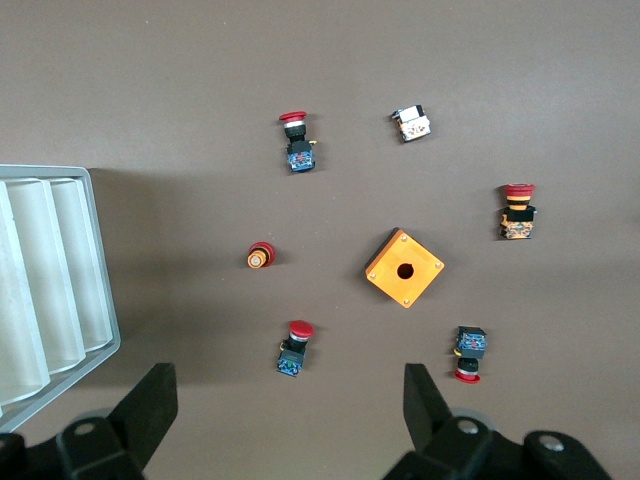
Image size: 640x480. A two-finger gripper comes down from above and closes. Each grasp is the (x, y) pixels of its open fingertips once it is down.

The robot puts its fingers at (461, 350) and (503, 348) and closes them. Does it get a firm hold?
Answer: No

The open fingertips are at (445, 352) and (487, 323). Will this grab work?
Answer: Yes

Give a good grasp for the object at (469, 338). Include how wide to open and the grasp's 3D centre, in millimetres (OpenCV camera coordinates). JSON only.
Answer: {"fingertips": [[443, 352], [488, 354]], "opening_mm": 67, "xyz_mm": [216, 163, 582]}

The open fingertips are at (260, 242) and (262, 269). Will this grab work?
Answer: Yes

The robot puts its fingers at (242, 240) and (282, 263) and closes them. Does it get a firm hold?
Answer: Yes

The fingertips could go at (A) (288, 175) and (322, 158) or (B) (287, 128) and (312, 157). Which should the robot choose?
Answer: A

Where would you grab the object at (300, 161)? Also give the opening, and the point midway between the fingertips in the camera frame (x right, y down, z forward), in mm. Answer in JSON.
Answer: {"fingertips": [[281, 146], [318, 139]], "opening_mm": 52, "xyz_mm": [-32, -141, 536]}

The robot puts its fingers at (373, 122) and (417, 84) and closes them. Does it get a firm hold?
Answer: No

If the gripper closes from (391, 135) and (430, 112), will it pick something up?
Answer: Yes

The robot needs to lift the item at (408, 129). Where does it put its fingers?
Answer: [[391, 134], [429, 113]]

